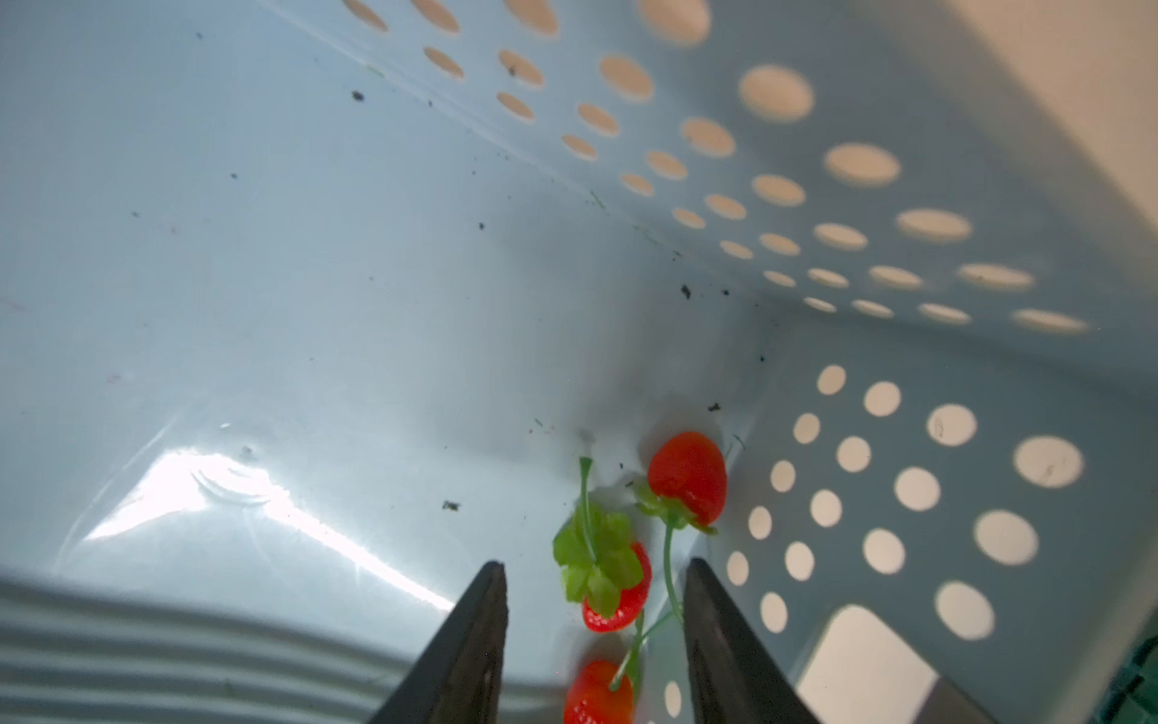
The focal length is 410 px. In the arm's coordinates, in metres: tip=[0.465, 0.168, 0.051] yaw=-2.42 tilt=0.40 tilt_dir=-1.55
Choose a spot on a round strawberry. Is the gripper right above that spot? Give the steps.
Round strawberry: at (687, 476)
Going straight down, the gripper lands at: (554, 512)
Error right in the image ≈ 0.041 m
Error up in the image ≈ 0.010 m
Image right, in the arm's axes = (cos(yaw), sin(yaw)) = (cos(-2.42), sin(-2.42)) = (-0.751, -0.661)
Image up, in the arm's axes = (-sin(yaw), cos(yaw)) = (0.661, -0.751)
Move = error right × image right + error up × image up = 0.041 × (-0.751, -0.661) + 0.010 × (0.661, -0.751) = (-0.024, -0.035) m
New position = tip + move = (0.465, 0.168) + (-0.024, -0.035) = (0.441, 0.133) m
Length of the move = √((-0.024)² + (-0.035)²) = 0.042 m
Lined up (within 0.02 m)? 0.042 ≥ 0.02, so no
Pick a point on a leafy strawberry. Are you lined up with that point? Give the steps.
Leafy strawberry: at (611, 593)
Going straight down, the gripper lands at: (554, 512)
Error right in the image ≈ 0.014 m
Error up in the image ≈ -0.018 m
Image right, in the arm's axes = (cos(yaw), sin(yaw)) = (cos(-2.42), sin(-2.42)) = (-0.751, -0.661)
Image up, in the arm's axes = (-sin(yaw), cos(yaw)) = (0.661, -0.751)
Move = error right × image right + error up × image up = 0.014 × (-0.751, -0.661) + (-0.018) × (0.661, -0.751) = (-0.022, 0.004) m
New position = tip + move = (0.465, 0.168) + (-0.022, 0.004) = (0.443, 0.172) m
Length of the move = √((-0.022)² + 0.004²) = 0.022 m
Lined up (within 0.02 m)? 0.022 ≥ 0.02, so no
